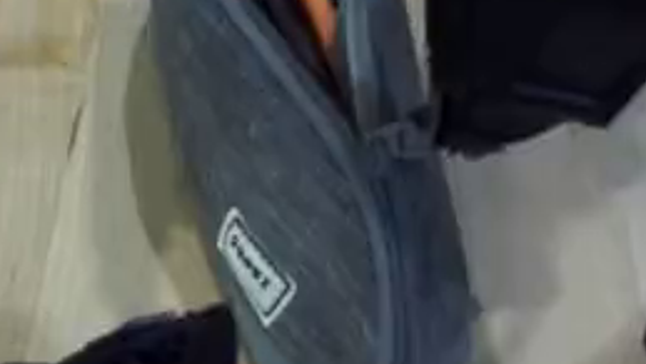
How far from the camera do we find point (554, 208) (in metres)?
0.38

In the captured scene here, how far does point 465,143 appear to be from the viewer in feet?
0.85

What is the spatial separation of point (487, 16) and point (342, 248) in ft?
0.28

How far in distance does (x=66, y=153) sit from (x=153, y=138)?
3.7cm

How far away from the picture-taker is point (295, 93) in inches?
10.93

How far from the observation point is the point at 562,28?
20.8cm

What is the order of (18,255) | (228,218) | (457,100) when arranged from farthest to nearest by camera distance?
(18,255)
(228,218)
(457,100)

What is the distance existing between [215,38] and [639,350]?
191 millimetres

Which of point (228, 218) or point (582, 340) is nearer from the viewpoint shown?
point (228, 218)

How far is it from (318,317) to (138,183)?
0.12m

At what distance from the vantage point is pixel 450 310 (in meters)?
0.30

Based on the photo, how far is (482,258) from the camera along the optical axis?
0.36 m

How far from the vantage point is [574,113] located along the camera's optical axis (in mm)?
228

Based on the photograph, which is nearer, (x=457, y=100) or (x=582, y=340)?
(x=457, y=100)

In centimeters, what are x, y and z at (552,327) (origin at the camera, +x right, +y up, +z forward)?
(8.5, -5.5, 34.4)

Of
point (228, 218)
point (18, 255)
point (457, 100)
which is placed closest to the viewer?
point (457, 100)

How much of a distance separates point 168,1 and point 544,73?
0.16 metres

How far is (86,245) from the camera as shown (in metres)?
0.35

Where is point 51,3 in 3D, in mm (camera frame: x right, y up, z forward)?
(-126, 82, 419)

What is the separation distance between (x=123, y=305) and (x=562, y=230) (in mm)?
175

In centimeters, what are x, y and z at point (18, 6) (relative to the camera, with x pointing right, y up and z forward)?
(-14.1, 8.1, 41.6)

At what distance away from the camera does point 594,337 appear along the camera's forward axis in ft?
1.13
